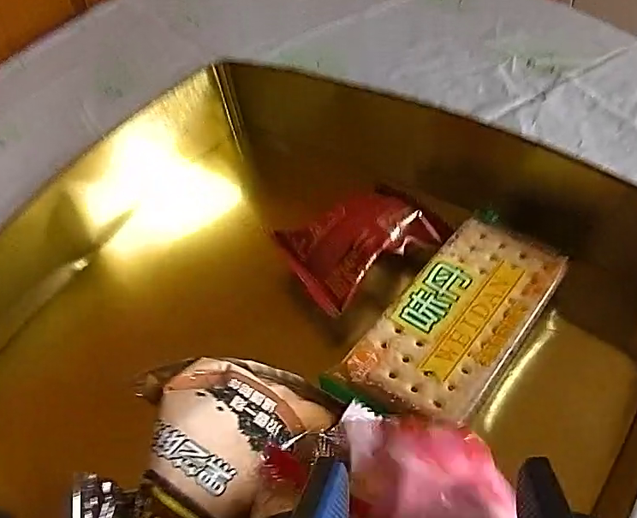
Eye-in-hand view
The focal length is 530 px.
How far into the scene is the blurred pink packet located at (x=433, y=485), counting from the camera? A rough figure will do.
12 centimeters
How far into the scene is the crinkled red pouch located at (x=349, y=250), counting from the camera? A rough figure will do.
21 centimeters
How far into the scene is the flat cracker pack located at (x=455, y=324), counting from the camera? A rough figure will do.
18 centimeters
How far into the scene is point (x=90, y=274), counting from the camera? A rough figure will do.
27 centimeters
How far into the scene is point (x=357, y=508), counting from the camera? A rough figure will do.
13 centimeters
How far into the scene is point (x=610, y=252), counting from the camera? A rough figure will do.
20 centimeters
